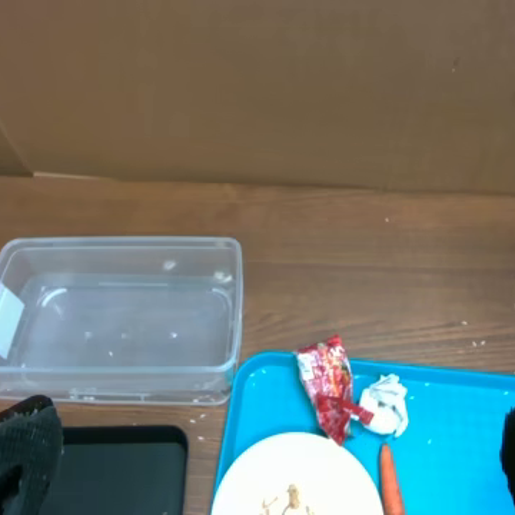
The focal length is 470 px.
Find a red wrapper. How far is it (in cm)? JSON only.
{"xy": [325, 366], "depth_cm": 59.1}
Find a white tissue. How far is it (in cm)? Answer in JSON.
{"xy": [382, 401], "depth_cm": 55.7}
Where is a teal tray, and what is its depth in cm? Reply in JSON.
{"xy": [461, 401], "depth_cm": 59.2}
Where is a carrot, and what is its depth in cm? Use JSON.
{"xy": [391, 488], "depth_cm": 52.1}
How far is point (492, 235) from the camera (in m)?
0.755
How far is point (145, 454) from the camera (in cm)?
55.1
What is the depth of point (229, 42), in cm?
61.2
